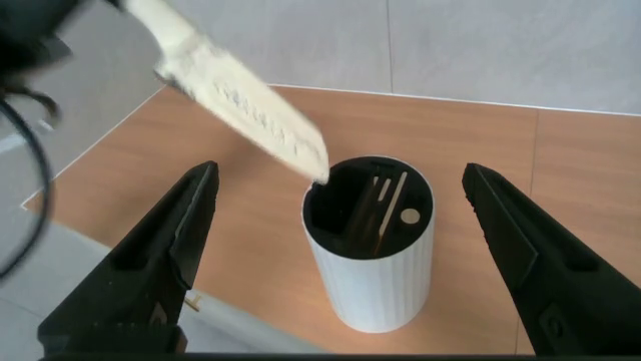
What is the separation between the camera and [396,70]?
76.0 centimetres

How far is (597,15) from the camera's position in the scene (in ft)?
1.74

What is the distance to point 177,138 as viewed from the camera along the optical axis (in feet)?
3.01

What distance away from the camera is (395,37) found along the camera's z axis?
70.2 cm

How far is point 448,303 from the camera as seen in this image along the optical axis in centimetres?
46.8

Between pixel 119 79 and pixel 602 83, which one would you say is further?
pixel 119 79

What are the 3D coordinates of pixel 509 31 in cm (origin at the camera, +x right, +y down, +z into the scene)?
(35.1, -27.3, 59.9)

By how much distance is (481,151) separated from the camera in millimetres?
661

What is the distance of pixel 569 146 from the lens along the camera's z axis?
62.3 centimetres

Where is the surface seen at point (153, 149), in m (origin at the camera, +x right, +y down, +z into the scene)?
(-0.459, -0.082, 0.906)

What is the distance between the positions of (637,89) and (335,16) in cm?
59.0

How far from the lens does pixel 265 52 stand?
0.89 meters

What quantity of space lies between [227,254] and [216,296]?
8.2 centimetres

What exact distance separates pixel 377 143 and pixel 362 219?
1.337 feet

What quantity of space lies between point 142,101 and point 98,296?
1120 mm

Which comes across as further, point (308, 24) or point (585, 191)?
point (308, 24)

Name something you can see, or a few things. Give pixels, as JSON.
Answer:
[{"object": "blade", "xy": [238, 95]}]
